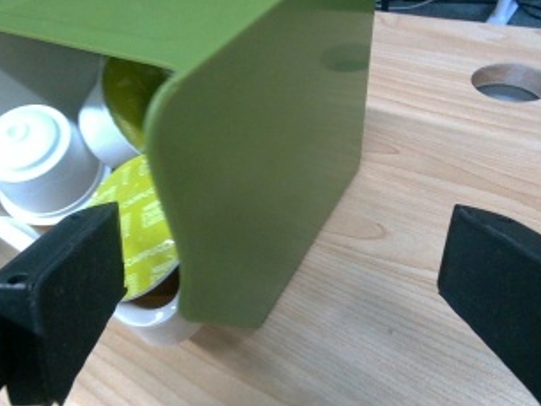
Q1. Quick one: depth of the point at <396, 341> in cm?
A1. Looking through the camera, the point at <396, 341> is about 16.7 cm away.

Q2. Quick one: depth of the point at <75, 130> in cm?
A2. Looking through the camera, the point at <75, 130> is about 15.8 cm away.

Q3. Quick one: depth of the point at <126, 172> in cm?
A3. Looking through the camera, the point at <126, 172> is about 13.5 cm away.

